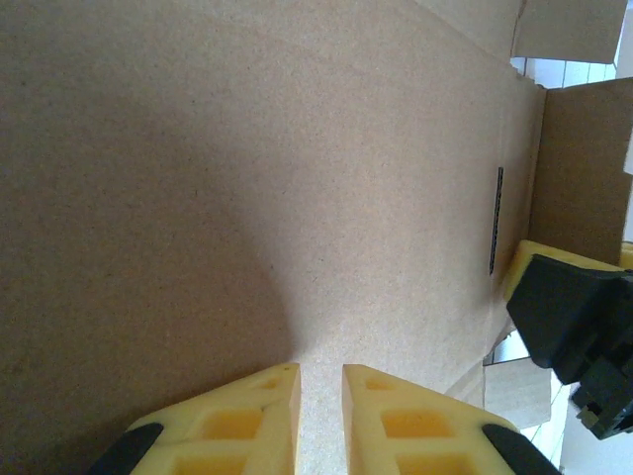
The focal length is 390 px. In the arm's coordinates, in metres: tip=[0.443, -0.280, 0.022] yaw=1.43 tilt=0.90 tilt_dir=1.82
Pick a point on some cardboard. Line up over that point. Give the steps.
Cardboard: pixel (572, 30)
Spot straight below the gripper: (290, 369)
Error right in the image ≈ 0.169 m
Error up in the image ≈ 0.119 m
Image right, in the arm's axes = (cos(yaw), sin(yaw)) = (cos(1.43), sin(1.43)) = (0.140, 0.990)
Image up, in the arm's axes = (-sin(yaw), cos(yaw)) = (-0.990, 0.140)
Move = error right × image right + error up × image up = 0.169 × (0.140, 0.990) + 0.119 × (-0.990, 0.140) = (-0.094, 0.184) m
Target = tip + move = (0.443, -0.280) + (-0.094, 0.184) = (0.349, -0.096) m
Length of the move = √((-0.094)² + 0.184²) = 0.207 m
Lined up to begin with (within 0.02 m)? 0.207 ≥ 0.02, so no
